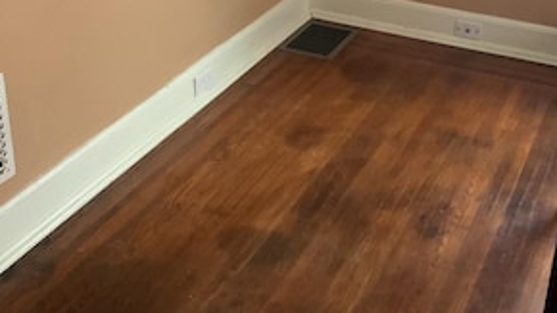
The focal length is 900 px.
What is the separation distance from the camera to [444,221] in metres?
2.43

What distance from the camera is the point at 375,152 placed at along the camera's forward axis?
276cm

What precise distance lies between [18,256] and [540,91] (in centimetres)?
183

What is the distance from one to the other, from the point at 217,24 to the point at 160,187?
704 mm

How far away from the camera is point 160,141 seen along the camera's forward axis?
2807mm

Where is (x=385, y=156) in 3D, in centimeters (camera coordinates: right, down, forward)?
(33, 0, 274)

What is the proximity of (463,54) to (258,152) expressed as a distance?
42.4 inches

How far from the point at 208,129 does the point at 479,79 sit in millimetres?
1027

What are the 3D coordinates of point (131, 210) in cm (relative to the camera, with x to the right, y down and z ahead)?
(-39, 14, 250)

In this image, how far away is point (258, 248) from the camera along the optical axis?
2338 millimetres

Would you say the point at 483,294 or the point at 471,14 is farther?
the point at 471,14

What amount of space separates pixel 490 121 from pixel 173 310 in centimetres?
132

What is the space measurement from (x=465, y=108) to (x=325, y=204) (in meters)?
0.78

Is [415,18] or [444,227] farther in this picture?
[415,18]

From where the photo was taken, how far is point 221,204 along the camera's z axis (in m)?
2.52

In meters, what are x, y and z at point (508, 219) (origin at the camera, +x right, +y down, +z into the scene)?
(0.63, 0.18, 2.44)

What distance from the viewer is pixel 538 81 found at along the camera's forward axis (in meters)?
3.20

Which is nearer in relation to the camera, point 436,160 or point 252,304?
point 252,304

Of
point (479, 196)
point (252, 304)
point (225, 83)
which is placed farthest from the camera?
point (225, 83)

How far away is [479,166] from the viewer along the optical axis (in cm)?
269

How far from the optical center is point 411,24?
139 inches

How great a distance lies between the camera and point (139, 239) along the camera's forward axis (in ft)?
7.83

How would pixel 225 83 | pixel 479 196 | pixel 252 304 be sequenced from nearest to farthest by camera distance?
pixel 252 304, pixel 479 196, pixel 225 83
